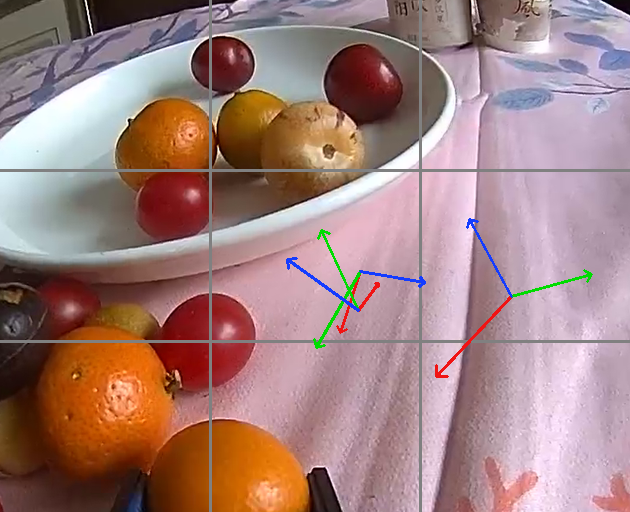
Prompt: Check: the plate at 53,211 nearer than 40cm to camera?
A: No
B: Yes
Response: B: Yes

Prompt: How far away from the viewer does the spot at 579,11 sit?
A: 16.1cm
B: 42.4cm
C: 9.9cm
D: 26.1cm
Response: B: 42.4cm

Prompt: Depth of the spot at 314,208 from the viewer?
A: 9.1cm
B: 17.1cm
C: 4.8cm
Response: B: 17.1cm

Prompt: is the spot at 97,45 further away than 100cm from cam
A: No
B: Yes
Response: A: No

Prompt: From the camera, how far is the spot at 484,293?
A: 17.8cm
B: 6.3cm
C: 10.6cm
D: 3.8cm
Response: A: 17.8cm

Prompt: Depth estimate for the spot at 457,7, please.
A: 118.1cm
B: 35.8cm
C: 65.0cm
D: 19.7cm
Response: B: 35.8cm

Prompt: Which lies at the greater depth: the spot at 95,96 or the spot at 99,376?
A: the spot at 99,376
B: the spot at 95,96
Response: B: the spot at 95,96

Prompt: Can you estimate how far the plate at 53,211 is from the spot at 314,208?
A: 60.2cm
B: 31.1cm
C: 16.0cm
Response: C: 16.0cm

